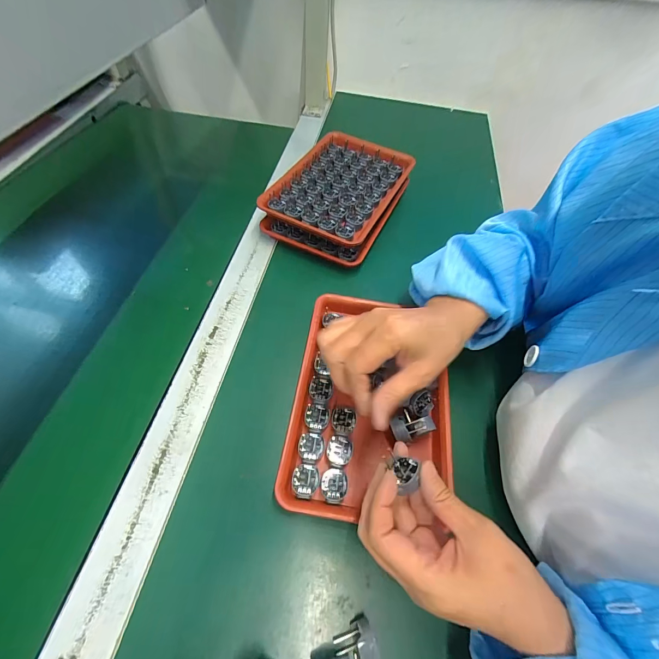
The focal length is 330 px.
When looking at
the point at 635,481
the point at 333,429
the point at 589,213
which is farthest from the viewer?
the point at 333,429

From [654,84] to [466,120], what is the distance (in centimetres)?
41.1

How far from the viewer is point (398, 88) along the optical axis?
2.373ft

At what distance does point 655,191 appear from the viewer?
204 millimetres

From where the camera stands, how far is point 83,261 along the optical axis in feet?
2.434

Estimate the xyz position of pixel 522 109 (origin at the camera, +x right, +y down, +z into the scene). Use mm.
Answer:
(425, -482, 724)

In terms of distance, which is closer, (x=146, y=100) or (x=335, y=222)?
(x=335, y=222)

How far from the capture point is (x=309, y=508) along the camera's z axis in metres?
0.282

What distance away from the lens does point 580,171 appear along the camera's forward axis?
304mm

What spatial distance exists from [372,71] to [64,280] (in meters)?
0.853

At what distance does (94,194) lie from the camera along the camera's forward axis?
0.670 metres

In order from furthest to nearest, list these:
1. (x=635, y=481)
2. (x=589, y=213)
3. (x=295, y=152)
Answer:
(x=295, y=152) → (x=589, y=213) → (x=635, y=481)

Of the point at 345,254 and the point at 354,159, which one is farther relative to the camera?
the point at 354,159

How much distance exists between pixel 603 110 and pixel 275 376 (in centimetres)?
94.8

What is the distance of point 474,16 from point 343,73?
27.5cm

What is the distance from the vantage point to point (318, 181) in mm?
497

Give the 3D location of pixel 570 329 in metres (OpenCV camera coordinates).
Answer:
(0.193, 0.001, 0.262)

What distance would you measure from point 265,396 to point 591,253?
1.417ft

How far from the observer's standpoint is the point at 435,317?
278 mm

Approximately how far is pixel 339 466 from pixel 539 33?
848 millimetres

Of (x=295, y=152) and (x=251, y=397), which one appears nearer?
(x=251, y=397)

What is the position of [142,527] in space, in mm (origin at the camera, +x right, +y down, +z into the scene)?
(-160, 170, 278)

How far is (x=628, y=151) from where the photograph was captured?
0.825 feet
